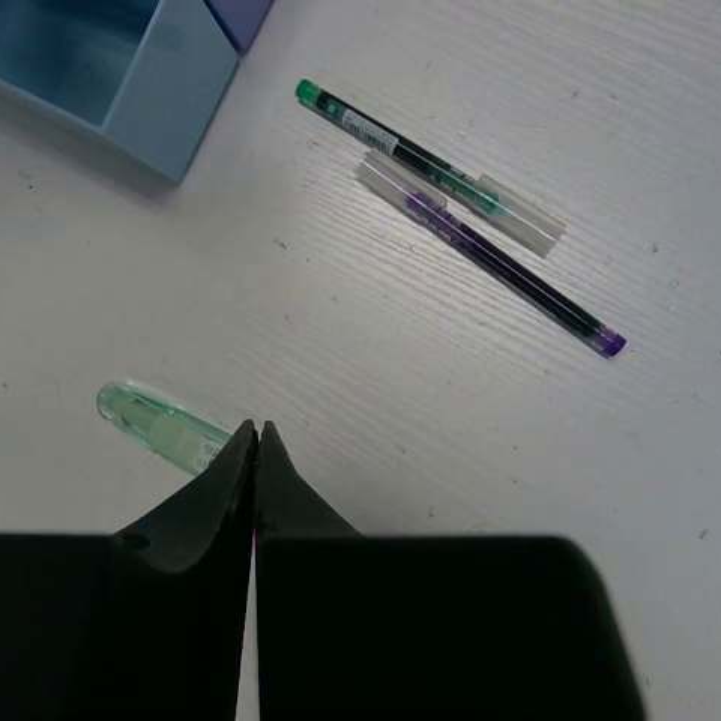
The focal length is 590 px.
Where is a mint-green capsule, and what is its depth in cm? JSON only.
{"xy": [155, 425], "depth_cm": 29.6}
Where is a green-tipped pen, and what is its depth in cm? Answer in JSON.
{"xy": [403, 147], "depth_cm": 27.0}
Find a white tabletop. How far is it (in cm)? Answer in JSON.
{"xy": [29, 271], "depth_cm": 33.1}
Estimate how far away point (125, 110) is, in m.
0.246
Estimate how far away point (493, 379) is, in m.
0.261
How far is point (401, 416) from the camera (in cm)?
27.2
